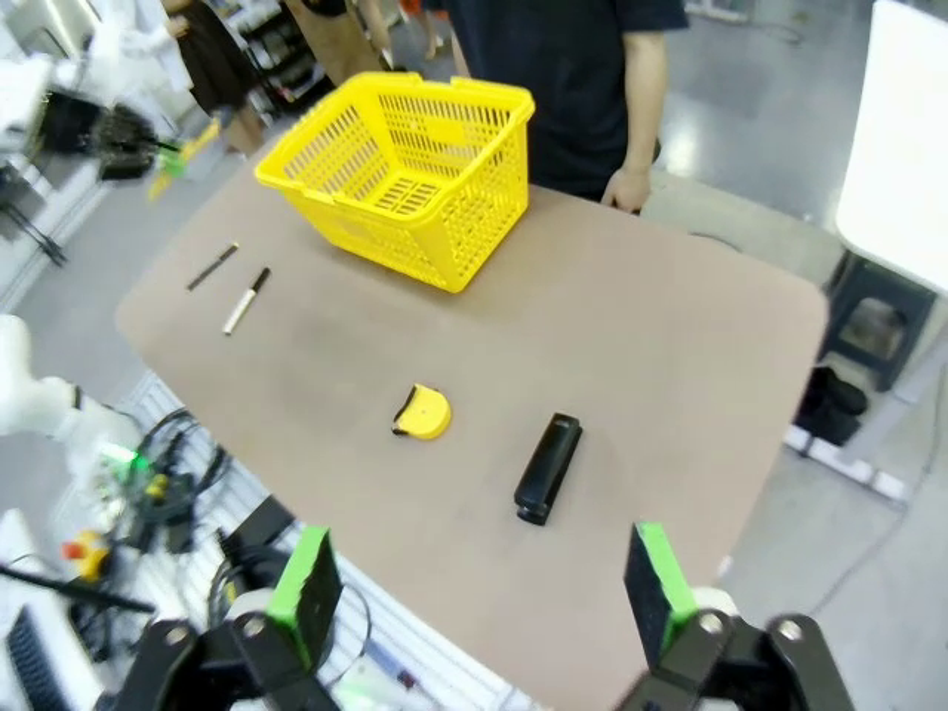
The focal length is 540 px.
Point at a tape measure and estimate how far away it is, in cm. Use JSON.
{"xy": [425, 414], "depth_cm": 62.5}
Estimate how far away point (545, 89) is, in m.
0.846
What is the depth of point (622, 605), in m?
0.487
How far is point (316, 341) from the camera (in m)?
0.764
